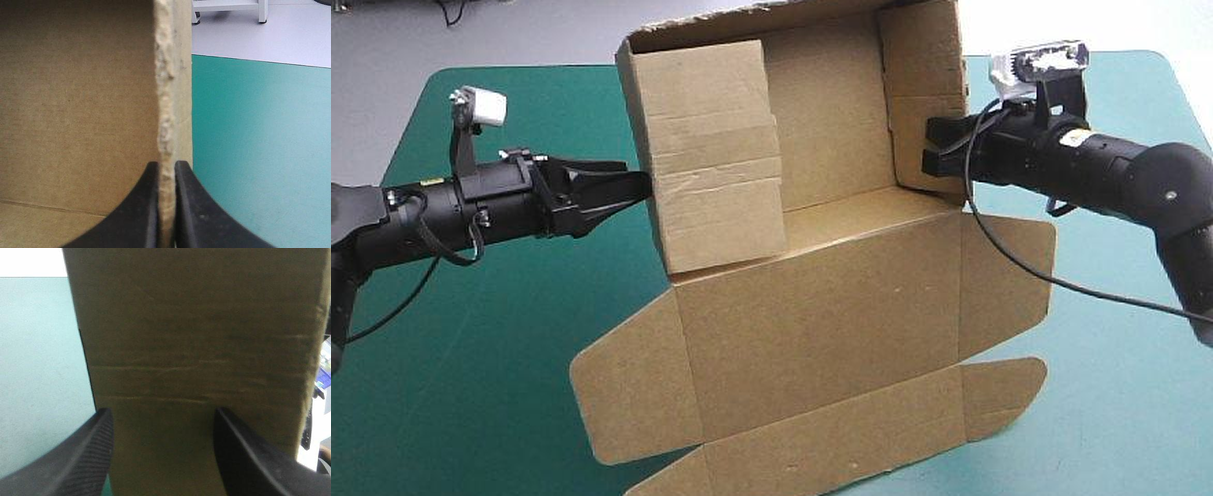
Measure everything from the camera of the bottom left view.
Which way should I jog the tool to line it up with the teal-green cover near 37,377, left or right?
Left.
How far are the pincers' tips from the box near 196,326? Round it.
Roughly 5 centimeters.
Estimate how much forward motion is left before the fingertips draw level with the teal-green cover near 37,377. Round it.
Roughly 31 centimeters.
